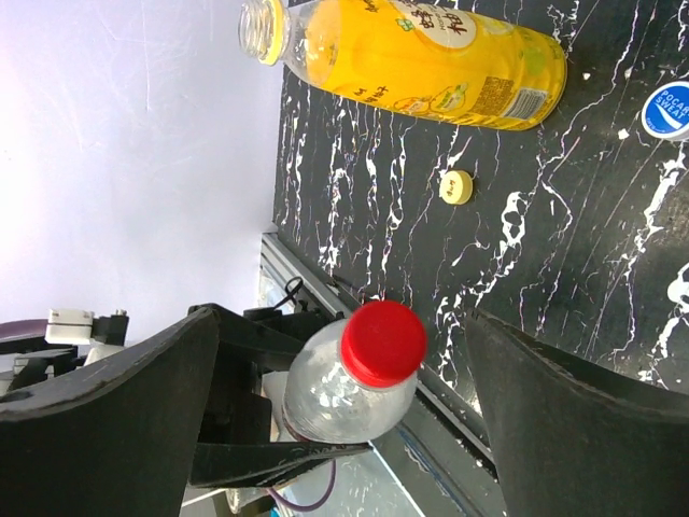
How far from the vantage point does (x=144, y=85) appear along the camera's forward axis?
0.676 meters

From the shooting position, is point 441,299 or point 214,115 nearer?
point 441,299

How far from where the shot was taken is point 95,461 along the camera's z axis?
0.239ft

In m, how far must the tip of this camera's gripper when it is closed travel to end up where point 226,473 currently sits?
0.138

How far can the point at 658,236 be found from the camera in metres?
0.249

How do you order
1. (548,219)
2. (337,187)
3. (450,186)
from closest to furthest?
(548,219), (450,186), (337,187)

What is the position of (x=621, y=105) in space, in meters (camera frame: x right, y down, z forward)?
(0.171, -0.099, 0.260)

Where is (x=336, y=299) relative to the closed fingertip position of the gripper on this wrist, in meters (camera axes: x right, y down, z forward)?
(-0.016, 0.034, 0.469)

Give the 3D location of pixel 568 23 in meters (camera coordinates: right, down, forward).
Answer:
(0.150, -0.164, 0.285)

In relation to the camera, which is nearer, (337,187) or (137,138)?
(337,187)

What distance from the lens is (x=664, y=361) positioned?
9.87 inches

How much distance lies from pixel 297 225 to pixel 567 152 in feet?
1.617

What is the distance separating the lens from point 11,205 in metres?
0.663

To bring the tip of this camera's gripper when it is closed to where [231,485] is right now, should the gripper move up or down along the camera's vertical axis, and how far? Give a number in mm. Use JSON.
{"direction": "down", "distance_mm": 108}

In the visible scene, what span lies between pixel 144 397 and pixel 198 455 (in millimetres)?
154

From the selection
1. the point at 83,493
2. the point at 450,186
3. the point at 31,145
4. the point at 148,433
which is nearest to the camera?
the point at 83,493

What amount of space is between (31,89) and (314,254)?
0.482 metres

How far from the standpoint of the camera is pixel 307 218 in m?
0.685

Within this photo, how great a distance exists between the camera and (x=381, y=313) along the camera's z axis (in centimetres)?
15.8

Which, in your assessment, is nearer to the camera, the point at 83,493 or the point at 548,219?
the point at 83,493

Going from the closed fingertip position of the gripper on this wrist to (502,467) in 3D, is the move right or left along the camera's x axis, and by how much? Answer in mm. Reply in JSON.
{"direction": "right", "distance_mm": 42}

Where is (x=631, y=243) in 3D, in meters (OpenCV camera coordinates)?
(0.178, -0.012, 0.262)

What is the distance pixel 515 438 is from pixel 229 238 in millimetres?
810

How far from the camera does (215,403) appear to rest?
262 millimetres

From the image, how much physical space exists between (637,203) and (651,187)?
11 millimetres

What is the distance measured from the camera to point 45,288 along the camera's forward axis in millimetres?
740

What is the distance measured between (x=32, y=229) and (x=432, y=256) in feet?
2.184
